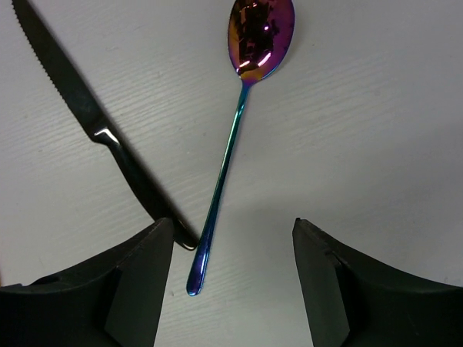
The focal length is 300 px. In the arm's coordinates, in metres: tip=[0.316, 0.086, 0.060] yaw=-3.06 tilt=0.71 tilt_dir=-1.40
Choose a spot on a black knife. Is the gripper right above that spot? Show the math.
Black knife: at (79, 99)
Where the gripper would land: (240, 200)
Offset right in the image ≈ -0.110 m
Offset up in the image ≈ 0.069 m
Image right, in the arm's axes = (cos(yaw), sin(yaw)) = (cos(-3.06), sin(-3.06)) = (-0.997, -0.082)
Image up, in the arm's axes = (-sin(yaw), cos(yaw)) = (0.082, -0.997)
Move = offset right × image right + offset up × image up = -0.110 × (-0.997, -0.082) + 0.069 × (0.082, -0.997) = (0.115, -0.060) m
New position = tip + move = (0.316, 0.086) + (0.115, -0.060) = (0.431, 0.026) m
Length of the move = √(0.115² + (-0.060)²) = 0.130 m
Lined up (within 0.02 m)? 0.130 ≥ 0.02, so no
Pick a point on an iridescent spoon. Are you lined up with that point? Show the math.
Iridescent spoon: at (261, 28)
Where the gripper would land: (240, 200)
Offset right in the image ≈ 0.013 m
Offset up in the image ≈ 0.103 m
Image right, in the arm's axes = (cos(yaw), sin(yaw)) = (cos(-3.06), sin(-3.06)) = (-0.997, -0.082)
Image up, in the arm's axes = (-sin(yaw), cos(yaw)) = (0.082, -0.997)
Move = offset right × image right + offset up × image up = 0.013 × (-0.997, -0.082) + 0.103 × (0.082, -0.997) = (-0.005, -0.104) m
New position = tip + move = (0.316, 0.086) + (-0.005, -0.104) = (0.311, -0.018) m
Length of the move = √((-0.005)² + (-0.104)²) = 0.104 m
Lined up (within 0.02 m)? 0.104 ≥ 0.02, so no
